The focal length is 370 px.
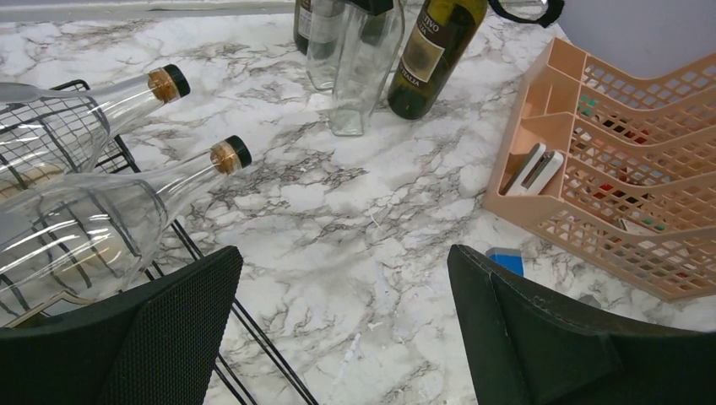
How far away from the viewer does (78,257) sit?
248 millimetres

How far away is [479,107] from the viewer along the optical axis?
24.76 inches

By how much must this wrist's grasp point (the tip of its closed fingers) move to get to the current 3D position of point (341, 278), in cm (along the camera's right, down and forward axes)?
(-1.7, 7.0, 29.9)

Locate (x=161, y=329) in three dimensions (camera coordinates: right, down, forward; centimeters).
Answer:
(-4.9, 3.0, 8.9)

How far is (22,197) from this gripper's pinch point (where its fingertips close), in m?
0.278

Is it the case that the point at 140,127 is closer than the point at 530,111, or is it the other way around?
the point at 140,127

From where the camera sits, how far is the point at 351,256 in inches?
18.25

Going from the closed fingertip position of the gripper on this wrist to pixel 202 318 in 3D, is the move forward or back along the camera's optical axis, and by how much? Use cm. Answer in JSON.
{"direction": "back", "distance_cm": 3.7}

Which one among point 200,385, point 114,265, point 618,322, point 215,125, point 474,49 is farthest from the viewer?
point 474,49

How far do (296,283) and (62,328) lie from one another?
37.5 centimetres

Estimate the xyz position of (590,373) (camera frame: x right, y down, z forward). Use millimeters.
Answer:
(39, 28, 62)

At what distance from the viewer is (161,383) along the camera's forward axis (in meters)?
0.089

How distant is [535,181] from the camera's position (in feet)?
1.651

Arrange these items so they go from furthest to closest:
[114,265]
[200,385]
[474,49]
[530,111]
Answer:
[474,49]
[530,111]
[114,265]
[200,385]

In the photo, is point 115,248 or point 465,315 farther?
point 115,248

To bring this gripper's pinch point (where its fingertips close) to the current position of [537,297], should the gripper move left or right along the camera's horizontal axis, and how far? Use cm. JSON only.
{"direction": "right", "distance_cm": 5.1}

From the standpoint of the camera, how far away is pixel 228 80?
1.755 ft

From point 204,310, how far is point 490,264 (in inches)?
3.63

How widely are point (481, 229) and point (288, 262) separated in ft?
0.906

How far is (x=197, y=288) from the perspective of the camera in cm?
10.9

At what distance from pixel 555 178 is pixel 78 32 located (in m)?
0.698

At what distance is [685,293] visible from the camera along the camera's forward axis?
50.9 cm

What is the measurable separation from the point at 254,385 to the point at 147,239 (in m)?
0.198

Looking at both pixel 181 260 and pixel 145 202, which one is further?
pixel 181 260

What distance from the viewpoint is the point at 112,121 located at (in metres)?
0.322

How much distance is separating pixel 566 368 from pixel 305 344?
1.231ft

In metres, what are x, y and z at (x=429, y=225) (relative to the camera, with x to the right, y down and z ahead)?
(0.094, 0.026, 0.508)
